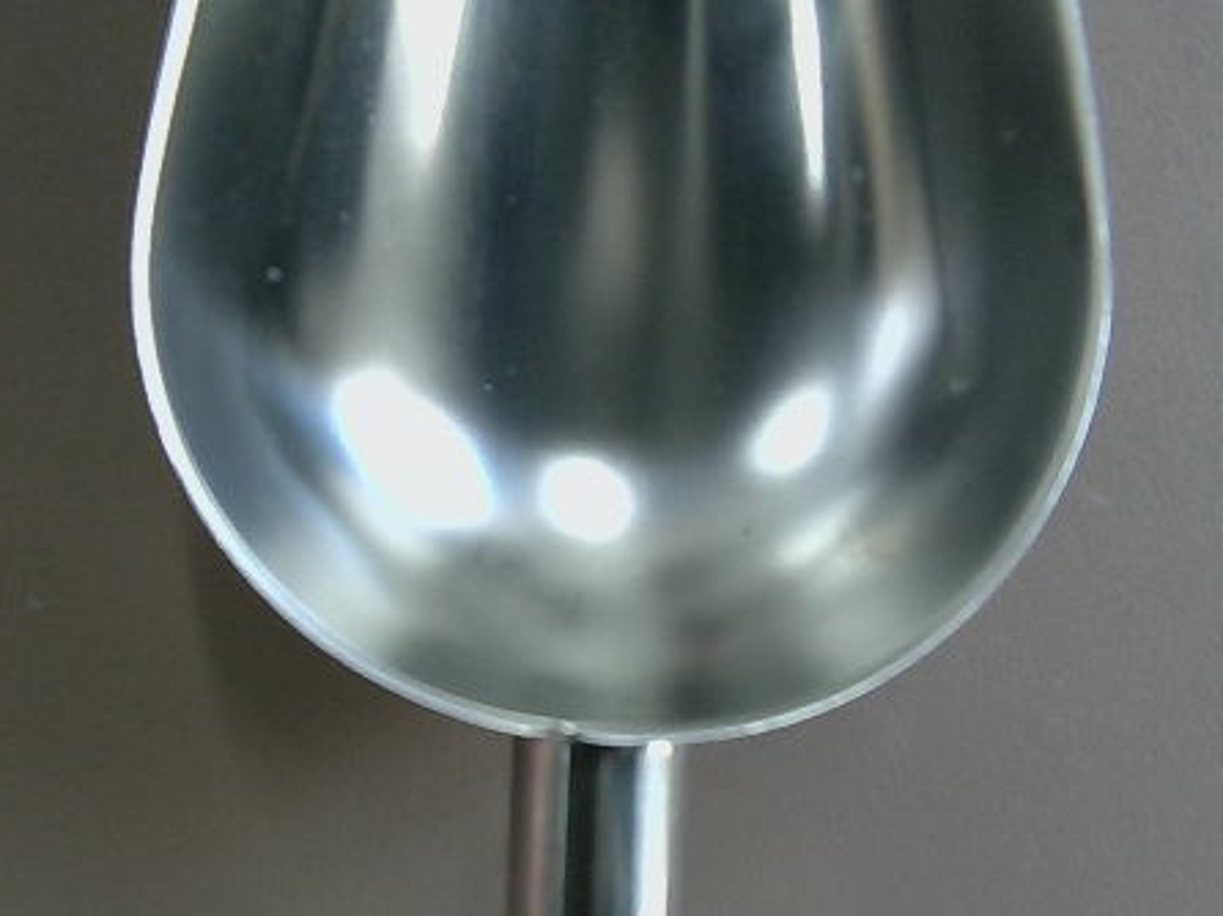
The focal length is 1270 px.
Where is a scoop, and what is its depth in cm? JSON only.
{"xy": [623, 253], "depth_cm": 13.8}
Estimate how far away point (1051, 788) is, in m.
0.177
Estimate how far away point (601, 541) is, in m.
0.133
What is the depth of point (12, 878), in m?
0.177
